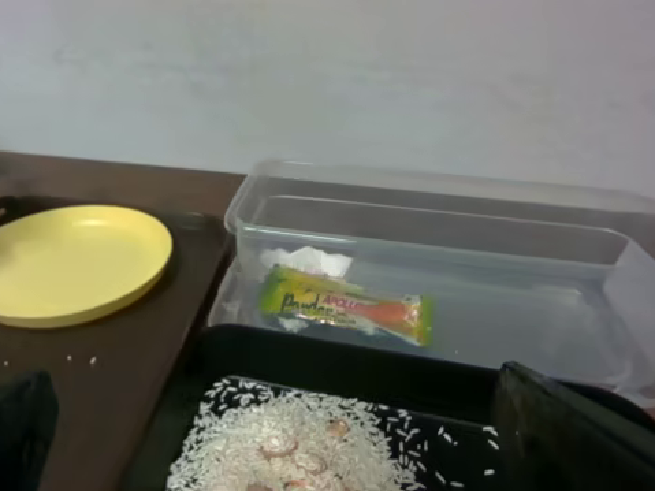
Q1. left or right for the yellow plate near (70, 263)
A1. left

Q2. With respect to the gripper, is the black tray near (438, 389) located on the left or on the right?
A2. right

Q3. How far does the TCP still need to travel forward to reach the level of the yellow plate near (70, 263) in cm?
A3. about 30.1 centimeters

